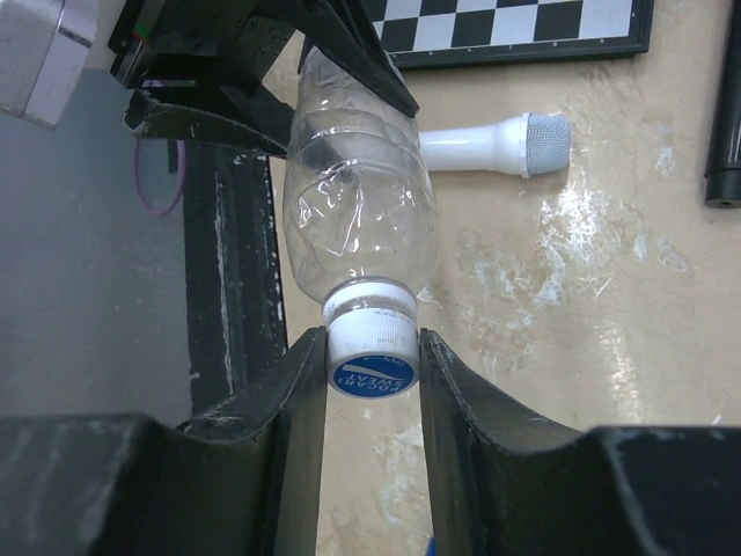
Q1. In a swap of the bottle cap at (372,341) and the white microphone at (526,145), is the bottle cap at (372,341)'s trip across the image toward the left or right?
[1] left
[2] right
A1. [2]

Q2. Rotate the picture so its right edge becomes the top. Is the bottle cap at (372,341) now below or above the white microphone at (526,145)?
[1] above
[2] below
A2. [2]

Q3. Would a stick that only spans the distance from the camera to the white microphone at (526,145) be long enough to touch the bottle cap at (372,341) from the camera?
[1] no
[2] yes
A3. [2]

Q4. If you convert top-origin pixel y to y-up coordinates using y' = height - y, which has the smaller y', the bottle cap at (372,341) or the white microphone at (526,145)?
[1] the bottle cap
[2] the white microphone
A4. [1]

